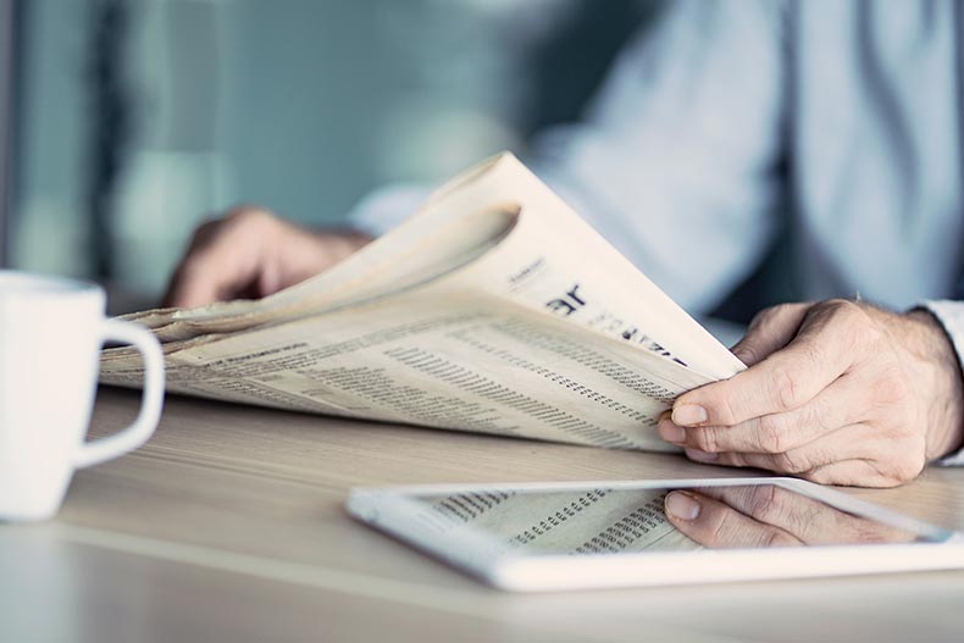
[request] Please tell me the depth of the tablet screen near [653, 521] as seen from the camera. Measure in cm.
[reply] About 73.4 centimeters from the camera.
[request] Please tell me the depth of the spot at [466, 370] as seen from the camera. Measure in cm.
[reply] About 84.3 centimeters from the camera.
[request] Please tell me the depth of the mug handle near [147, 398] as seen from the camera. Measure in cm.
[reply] About 71.0 centimeters from the camera.
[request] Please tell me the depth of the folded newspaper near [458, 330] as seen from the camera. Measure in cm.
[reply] About 80.0 centimeters from the camera.
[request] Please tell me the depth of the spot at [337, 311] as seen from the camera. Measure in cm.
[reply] About 78.5 centimeters from the camera.
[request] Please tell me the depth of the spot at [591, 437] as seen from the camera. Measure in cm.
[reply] About 91.5 centimeters from the camera.
